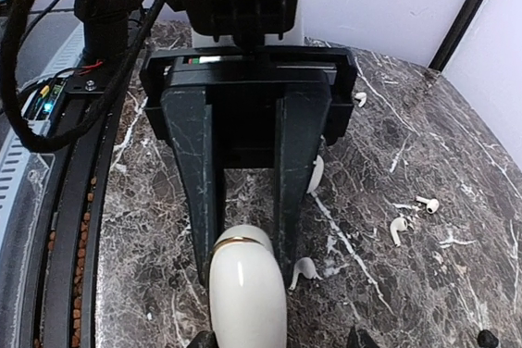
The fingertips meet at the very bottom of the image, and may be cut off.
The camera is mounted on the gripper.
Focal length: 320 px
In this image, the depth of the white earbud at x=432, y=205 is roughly thirty-five centimetres.
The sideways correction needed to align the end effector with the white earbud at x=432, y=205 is eighteen centimetres to the right.
